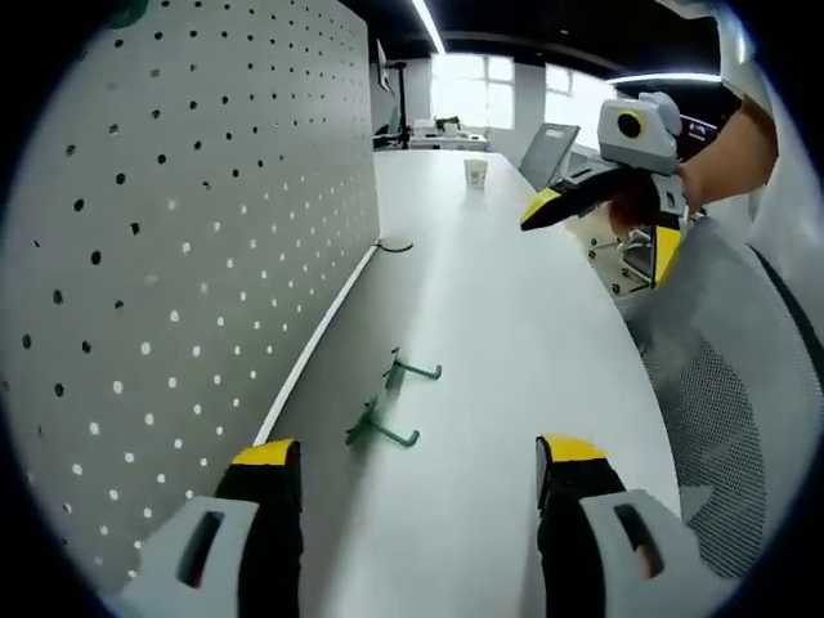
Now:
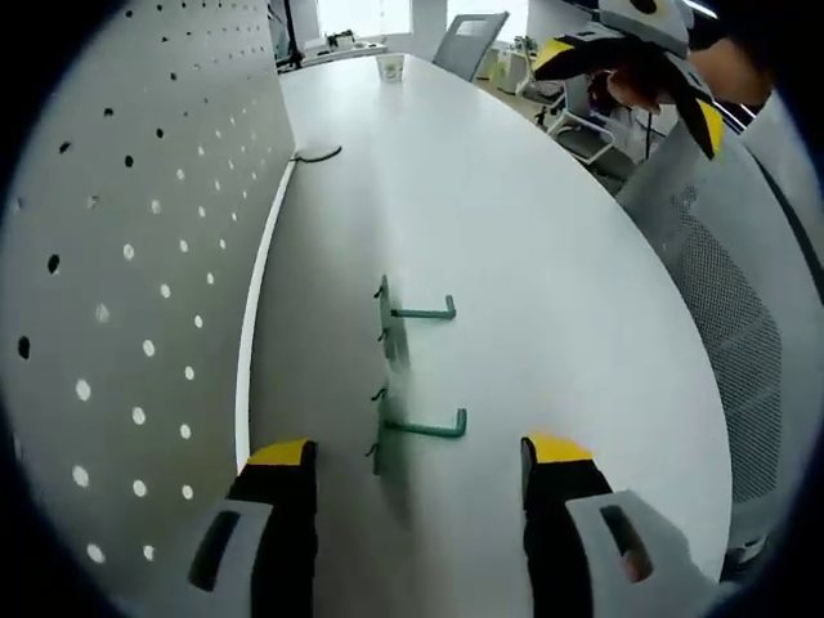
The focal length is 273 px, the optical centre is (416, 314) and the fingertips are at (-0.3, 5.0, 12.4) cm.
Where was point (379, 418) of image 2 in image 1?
[365, 417]
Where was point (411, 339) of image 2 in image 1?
[405, 382]
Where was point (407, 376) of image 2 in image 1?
[393, 401]
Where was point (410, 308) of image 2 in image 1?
[411, 365]
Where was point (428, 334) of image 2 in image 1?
[416, 382]
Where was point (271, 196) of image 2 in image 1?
[346, 273]
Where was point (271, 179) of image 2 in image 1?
[353, 258]
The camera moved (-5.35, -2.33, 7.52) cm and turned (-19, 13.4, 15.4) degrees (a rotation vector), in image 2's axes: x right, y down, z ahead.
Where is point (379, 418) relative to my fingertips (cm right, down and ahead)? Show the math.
Match in image 1: (365, 417)
Lens distortion: too large to triangulate
Estimated depth ~ 12.7 cm
Right of the camera ~ -1.8 cm
Down from the camera ~ 5.1 cm
From the fingertips = (right, down, depth) - fingertips = (-1.8, 5.1, 12.7) - (-0.3, 5.0, 12.4) = (-1.5, 0.1, 0.3) cm
Between the fingers? yes
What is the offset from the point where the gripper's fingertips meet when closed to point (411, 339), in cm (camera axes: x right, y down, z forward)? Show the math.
Match in image 1: (405, 382)
Lens distortion: small
Without the rotation = (405, 382) rotated by (19, -13.4, -15.4) degrees = (347, 301)
Shift in x = 347 - 411 = -64 px
Pixels from centre = 347 - 416 = -69 px
Depth = (focal length * move right - pixels from centre * move ahead) / shift = (273 * (-5.35) - (-69) * 7.52) / (-64) = (-1460.55 - (-518.88)) / (-64) = -941.67 / (-64) = 14.7 cm
Right of the camera = (x - centre x) * depth / focal length = (411 - 416) * 14.7 / 273 = -0.3 cm
Down from the camera = (y - centre y) * depth / focal length = (339 - 314) * 14.7 / 273 = 1.3 cm
From the fingertips = (right, down, depth) - fingertips = (-0.3, 1.3, 14.7) - (-0.3, 5.0, 12.4) = (0.0, -3.7, 2.3) cm
Between the fingers? no
